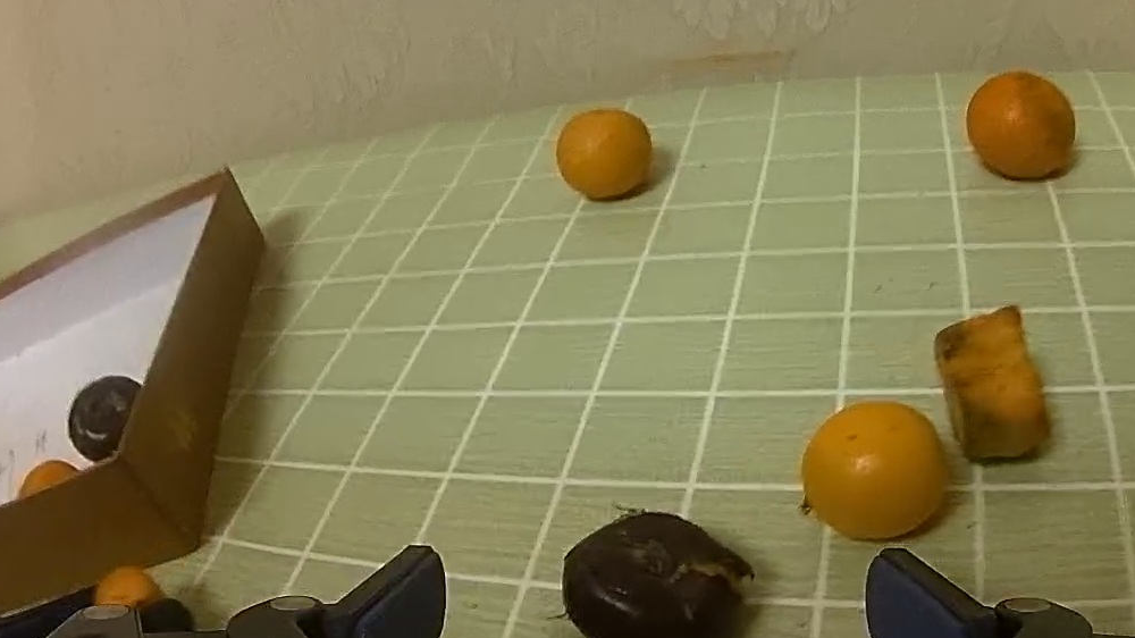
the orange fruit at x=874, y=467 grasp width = 1.3 inches.
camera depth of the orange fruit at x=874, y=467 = 7.3 inches.
